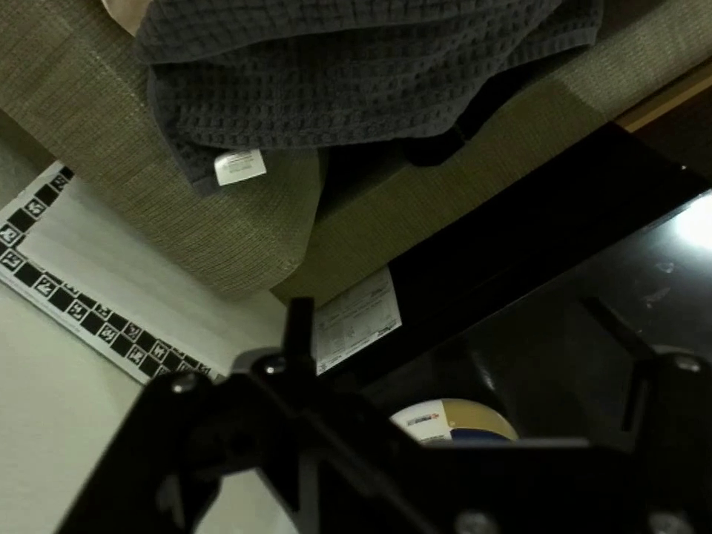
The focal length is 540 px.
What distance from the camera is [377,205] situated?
0.699 meters

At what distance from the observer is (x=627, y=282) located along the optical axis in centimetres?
58.6

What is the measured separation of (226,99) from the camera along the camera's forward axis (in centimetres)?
47.7

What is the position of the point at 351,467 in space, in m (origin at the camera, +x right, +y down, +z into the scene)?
(-0.001, 0.031, 0.084)

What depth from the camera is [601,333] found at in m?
0.144

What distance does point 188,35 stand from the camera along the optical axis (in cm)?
42.8

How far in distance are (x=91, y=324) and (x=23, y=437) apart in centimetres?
14.1

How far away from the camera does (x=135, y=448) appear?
92 mm

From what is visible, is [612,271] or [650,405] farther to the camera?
[612,271]

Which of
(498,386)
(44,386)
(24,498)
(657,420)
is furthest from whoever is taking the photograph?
(498,386)

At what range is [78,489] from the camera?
0.475 m

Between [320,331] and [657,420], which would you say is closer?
[657,420]

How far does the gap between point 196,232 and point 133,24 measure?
0.202 metres

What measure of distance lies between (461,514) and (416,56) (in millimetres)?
418

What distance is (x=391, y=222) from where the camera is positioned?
0.718 metres

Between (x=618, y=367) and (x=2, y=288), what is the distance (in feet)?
1.827

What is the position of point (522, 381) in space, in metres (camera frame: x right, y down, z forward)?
(0.199, 0.137, 0.657)
